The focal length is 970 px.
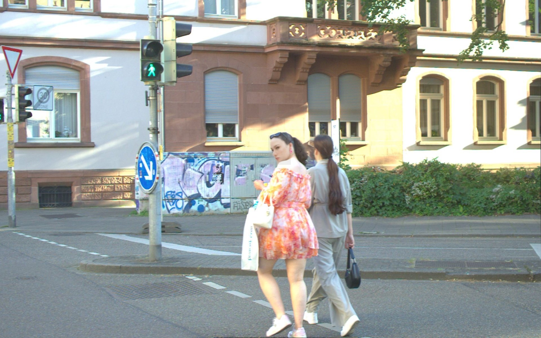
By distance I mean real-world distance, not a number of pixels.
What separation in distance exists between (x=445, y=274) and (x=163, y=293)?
3.35 metres

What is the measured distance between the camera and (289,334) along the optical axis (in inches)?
305

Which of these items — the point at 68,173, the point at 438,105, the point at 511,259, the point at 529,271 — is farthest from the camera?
the point at 438,105

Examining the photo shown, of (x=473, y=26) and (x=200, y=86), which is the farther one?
(x=473, y=26)

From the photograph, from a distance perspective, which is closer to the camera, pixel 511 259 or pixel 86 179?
pixel 511 259

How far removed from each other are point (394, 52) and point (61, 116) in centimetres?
1074

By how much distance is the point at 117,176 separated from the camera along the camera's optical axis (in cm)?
2835

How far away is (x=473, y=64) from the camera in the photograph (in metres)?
33.8

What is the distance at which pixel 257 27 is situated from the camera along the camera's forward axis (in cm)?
3020

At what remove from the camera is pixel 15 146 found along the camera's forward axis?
27261 mm

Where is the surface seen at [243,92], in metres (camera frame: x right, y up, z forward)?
(-0.77, 2.26, 30.23)

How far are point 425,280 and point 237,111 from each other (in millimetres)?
19165

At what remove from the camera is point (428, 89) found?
33.7m

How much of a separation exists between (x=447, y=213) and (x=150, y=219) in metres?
7.25

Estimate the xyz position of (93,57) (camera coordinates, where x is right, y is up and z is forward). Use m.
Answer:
(-5.10, 3.15, 28.17)

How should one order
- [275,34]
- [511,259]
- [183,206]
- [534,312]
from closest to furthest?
[534,312] → [511,259] → [183,206] → [275,34]

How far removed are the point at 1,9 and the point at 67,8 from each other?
1974mm

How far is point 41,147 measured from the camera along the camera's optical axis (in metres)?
27.6

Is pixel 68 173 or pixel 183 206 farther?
pixel 68 173

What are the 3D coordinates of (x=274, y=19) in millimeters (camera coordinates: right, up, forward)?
(195, 4592, 30428)

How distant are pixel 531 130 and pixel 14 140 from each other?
60.1ft

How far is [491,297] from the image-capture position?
1033 centimetres

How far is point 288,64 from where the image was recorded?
30.0 metres
